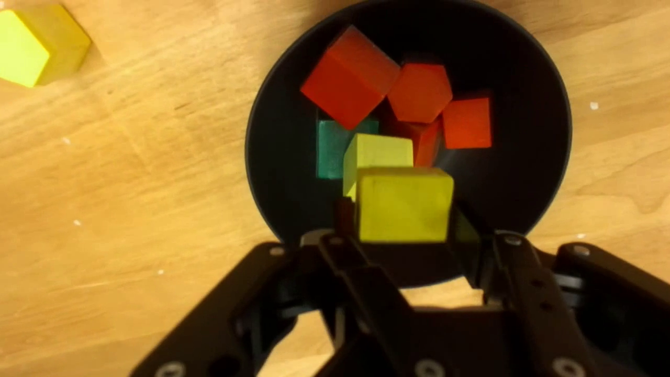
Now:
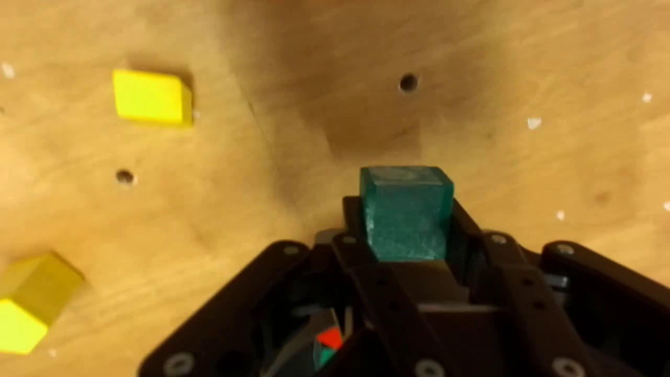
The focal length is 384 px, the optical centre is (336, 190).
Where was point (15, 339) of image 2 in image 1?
[20, 64]
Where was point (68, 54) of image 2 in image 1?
out of view
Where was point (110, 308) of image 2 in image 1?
[117, 85]
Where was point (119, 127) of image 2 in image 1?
out of view
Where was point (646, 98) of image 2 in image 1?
out of view
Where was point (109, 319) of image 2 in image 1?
[117, 100]
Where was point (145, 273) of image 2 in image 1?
[148, 40]
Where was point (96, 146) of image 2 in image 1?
out of view
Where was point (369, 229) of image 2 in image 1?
moved
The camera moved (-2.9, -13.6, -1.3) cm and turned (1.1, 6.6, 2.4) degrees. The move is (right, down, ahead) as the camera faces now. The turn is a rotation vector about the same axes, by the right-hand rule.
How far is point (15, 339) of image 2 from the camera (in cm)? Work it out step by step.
Same point in image 1: (20, 64)
Lens distortion: small
Without the rotation = (20, 64) rotated by (-1.1, -6.6, -2.4) degrees = (-66, 74)
Parallax in y = 74 − 339 = -265 px
Pixels from centre = 74 − 190 = -116 px
Depth = (focal length × move down − pixels from centre × move ahead) / parallax = (384 × (-13.6) − (-116) × (-1.3)) / (-265) = (-5222.4 − 150.8) / (-265) = -5373.2 / (-265) = 20.3 cm
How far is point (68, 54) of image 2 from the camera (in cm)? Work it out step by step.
Same point in image 1: out of view, so can't triangulate
Depth by eye ≈ 17.5 cm
